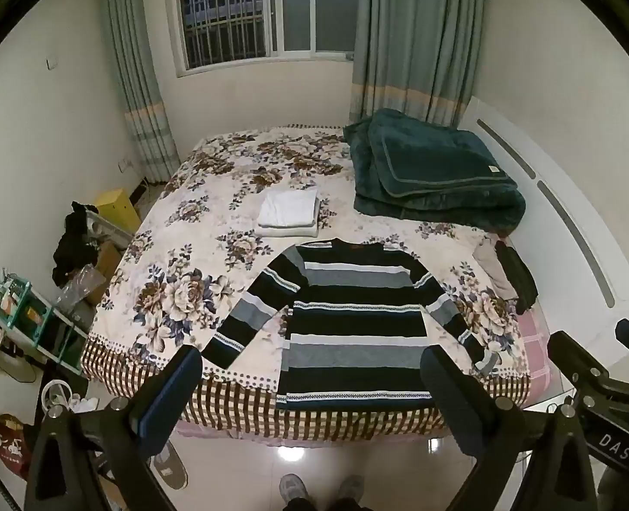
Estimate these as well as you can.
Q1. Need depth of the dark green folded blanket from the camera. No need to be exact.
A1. Approximately 1029 mm.

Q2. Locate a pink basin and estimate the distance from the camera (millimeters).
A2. Pink basin not found.

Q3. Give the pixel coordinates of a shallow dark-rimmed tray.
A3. Not in the image.

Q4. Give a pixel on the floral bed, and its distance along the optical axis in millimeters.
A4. 187,244, 1048 mm

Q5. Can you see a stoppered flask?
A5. No.

